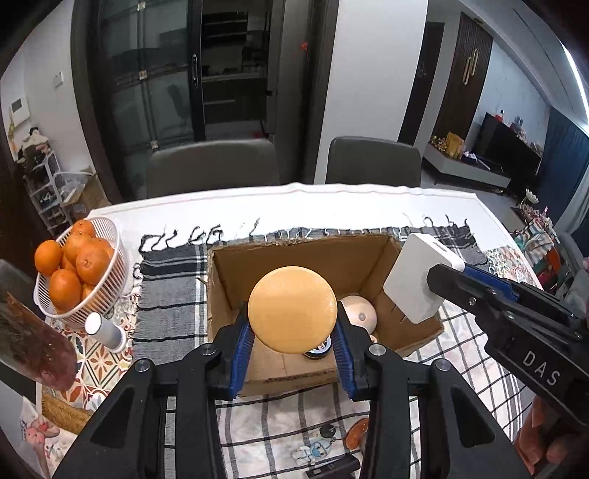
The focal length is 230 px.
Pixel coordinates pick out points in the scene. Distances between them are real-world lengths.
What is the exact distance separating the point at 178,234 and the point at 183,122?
1.12 meters

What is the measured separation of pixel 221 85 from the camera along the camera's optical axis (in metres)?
2.30

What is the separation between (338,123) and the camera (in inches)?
48.66

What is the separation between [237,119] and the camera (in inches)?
106.91

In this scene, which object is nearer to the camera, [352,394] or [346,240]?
[352,394]

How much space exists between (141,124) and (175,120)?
0.788 feet

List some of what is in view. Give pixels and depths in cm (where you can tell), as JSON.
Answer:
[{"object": "orange lid", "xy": [292, 310], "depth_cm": 9.4}, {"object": "open cardboard box", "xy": [221, 290]}, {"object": "small white cylinder", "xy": [105, 329], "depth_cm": 23.9}]

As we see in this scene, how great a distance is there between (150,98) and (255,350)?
1.47m

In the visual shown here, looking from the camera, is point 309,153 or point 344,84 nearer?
point 344,84

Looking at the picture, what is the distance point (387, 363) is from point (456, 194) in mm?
909

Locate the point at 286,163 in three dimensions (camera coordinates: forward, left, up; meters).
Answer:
(1.650, 0.038, 0.671)

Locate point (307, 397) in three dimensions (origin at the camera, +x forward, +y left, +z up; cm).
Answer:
(26.8, -2.2, -20.6)

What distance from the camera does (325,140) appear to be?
51.94 inches

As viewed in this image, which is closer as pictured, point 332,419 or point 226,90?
point 332,419

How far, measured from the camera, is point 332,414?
0.828 feet

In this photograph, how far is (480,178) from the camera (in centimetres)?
212.5

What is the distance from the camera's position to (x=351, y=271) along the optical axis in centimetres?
32.2

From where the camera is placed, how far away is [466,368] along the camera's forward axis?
28.4cm
